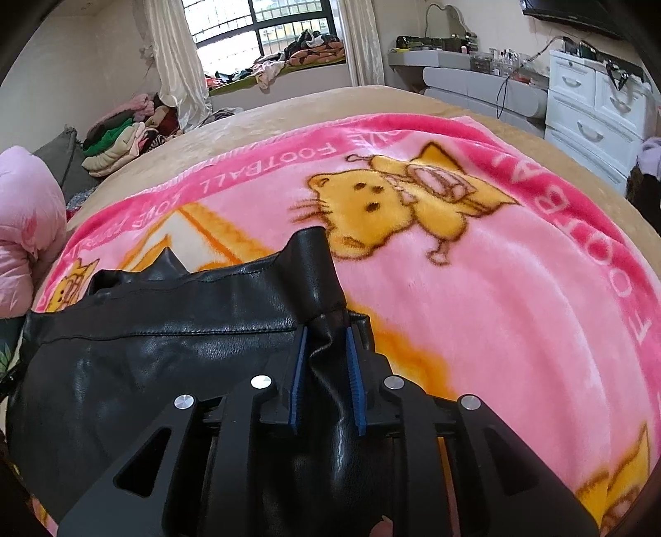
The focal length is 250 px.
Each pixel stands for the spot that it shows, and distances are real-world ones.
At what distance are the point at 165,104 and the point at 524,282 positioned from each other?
2.65m

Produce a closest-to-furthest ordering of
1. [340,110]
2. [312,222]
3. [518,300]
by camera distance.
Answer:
1. [518,300]
2. [312,222]
3. [340,110]

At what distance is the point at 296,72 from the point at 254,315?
2.64m

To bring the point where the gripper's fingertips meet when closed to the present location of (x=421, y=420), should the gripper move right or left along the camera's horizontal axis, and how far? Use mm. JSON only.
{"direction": "right", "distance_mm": 25}

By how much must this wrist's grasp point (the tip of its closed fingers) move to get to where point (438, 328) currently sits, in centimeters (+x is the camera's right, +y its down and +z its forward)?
(6.4, -0.2, 0.9)

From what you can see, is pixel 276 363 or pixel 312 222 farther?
pixel 312 222

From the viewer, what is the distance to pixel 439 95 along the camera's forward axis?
1.42 m

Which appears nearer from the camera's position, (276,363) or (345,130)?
(276,363)

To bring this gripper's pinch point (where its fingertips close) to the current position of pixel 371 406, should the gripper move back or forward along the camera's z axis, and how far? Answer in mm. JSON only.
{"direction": "back", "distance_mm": 61}

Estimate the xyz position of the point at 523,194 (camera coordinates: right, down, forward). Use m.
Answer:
(0.204, -0.080, 0.198)

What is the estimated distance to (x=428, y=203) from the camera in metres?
0.22

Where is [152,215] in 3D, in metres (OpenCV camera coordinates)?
(-0.314, -0.100, 0.364)

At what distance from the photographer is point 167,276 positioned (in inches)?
7.65

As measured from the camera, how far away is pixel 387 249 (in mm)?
191

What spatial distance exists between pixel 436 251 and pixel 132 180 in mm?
1070

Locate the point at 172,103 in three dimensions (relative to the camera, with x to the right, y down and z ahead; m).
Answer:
(-1.438, -1.541, 1.610)

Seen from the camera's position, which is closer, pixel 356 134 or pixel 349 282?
pixel 349 282

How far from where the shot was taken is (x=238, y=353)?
13.1 cm

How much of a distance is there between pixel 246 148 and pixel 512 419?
562 millimetres

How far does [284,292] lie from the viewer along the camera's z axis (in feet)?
0.48

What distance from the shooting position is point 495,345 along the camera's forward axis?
118 millimetres

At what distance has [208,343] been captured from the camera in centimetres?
14.0

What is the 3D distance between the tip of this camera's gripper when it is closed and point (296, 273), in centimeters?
4.0

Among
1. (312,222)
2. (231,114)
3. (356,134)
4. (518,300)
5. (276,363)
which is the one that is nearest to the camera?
(276,363)

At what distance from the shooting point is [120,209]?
0.43 meters

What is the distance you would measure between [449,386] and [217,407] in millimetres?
111

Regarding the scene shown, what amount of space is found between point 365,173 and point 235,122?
944mm
